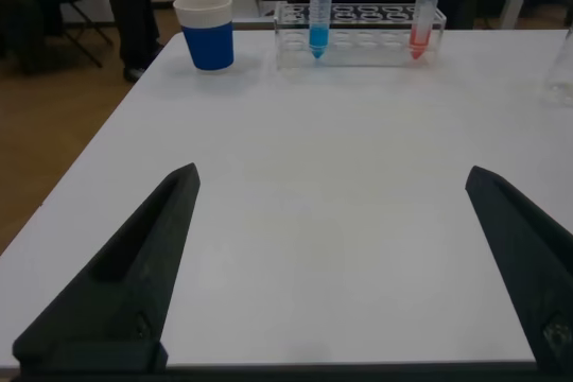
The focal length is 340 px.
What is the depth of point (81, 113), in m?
1.794
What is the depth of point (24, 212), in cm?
128.1
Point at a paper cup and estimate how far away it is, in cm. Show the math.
Pixel: (204, 15)
Opposite edges: (184, 35), (231, 34)
Span in pixels = √((231 - 184)² + (35 - 34)²) = 47 px
True span ≈ 6.2 cm
Depth = focal length · true span / span in pixels = 340 · 6.2 / 47 = 44.9 cm
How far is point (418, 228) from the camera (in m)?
0.288
